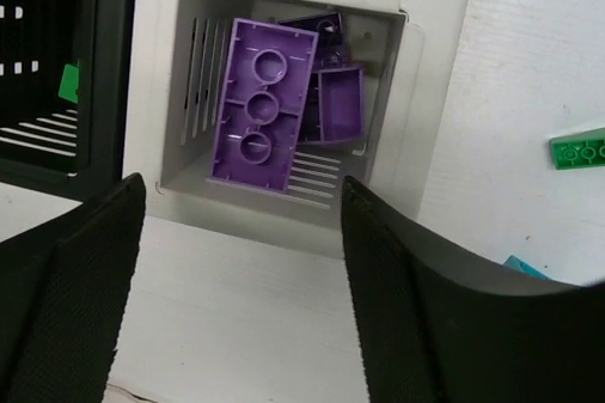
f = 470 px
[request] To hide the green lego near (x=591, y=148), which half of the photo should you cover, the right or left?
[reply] right
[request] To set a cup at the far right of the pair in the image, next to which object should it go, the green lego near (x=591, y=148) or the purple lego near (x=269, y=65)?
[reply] the green lego
